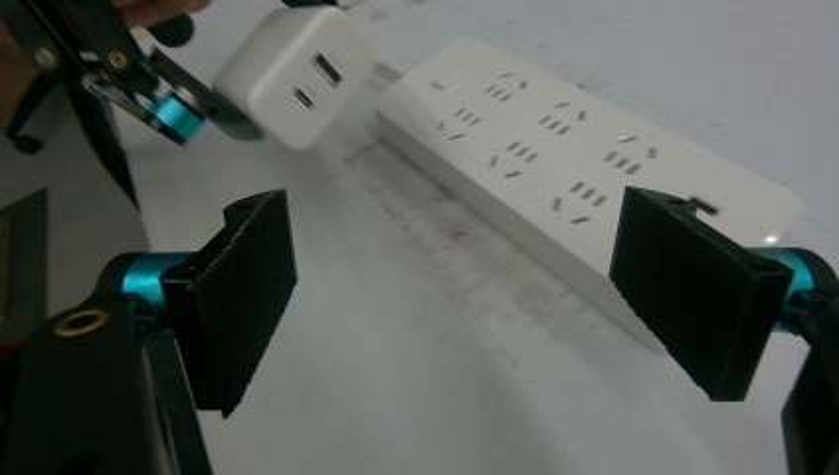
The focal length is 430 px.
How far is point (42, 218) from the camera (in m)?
1.404
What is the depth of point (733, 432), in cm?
16.6
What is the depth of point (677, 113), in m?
0.254
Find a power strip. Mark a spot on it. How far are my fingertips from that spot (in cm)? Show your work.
Where the fingertips would meet: at (452, 270), depth: about 11.2 cm
Power strip: at (537, 153), depth: about 22.0 cm
Ahead = object depth - fingertip depth = 22.0 - 11.2 = 10.8 cm
Right of the fingertips: about 5.2 cm
Down from the fingertips: about -5.2 cm
Distance = sqrt(ahead^2 + right^2 + down^2) = sqrt(10.8^2 + 5.2^2 + (-5.2)^2) = 13.1 cm
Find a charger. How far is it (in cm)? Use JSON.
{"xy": [301, 64], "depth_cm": 14.4}
